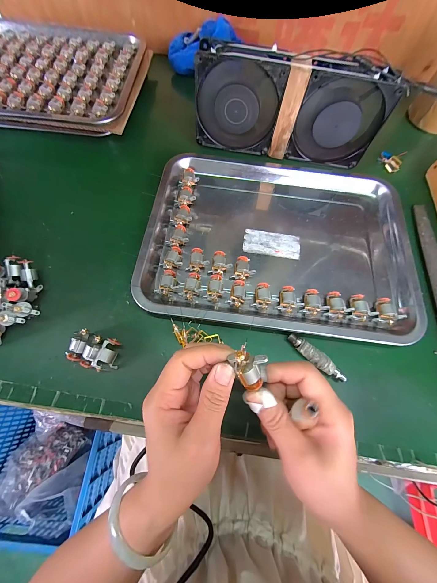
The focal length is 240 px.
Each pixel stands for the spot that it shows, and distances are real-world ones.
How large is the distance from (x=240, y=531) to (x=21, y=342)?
1.102 ft

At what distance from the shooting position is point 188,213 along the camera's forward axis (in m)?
0.336

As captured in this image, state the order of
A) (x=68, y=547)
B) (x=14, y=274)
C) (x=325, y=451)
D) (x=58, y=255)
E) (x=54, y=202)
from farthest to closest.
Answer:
(x=54, y=202) > (x=58, y=255) > (x=14, y=274) > (x=68, y=547) > (x=325, y=451)

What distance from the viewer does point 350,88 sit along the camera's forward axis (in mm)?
333

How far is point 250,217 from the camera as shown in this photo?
603 mm

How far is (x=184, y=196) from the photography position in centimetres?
34.5

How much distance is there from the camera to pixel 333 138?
364 mm

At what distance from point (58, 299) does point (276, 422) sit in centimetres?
27.6

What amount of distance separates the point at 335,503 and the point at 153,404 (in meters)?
0.138

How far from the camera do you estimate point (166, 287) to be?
0.961 ft

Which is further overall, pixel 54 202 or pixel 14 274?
pixel 54 202

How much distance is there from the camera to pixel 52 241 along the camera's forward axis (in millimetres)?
329

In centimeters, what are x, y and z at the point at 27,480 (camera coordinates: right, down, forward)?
(-55.7, 54.9, 70.5)

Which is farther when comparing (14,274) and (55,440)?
(55,440)

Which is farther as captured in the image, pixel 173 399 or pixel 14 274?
pixel 14 274

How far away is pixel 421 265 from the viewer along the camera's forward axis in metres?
0.335

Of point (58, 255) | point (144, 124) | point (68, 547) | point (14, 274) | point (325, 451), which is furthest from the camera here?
point (144, 124)

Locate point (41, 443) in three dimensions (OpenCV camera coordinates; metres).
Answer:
(-0.576, 0.493, 0.787)

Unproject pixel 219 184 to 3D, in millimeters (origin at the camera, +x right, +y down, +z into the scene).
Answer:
(2, -212, 477)

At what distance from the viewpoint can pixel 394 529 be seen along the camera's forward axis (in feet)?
0.656

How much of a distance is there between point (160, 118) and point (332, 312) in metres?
0.516

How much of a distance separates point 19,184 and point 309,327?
0.462 metres

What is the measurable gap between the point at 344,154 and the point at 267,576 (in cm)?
52.4
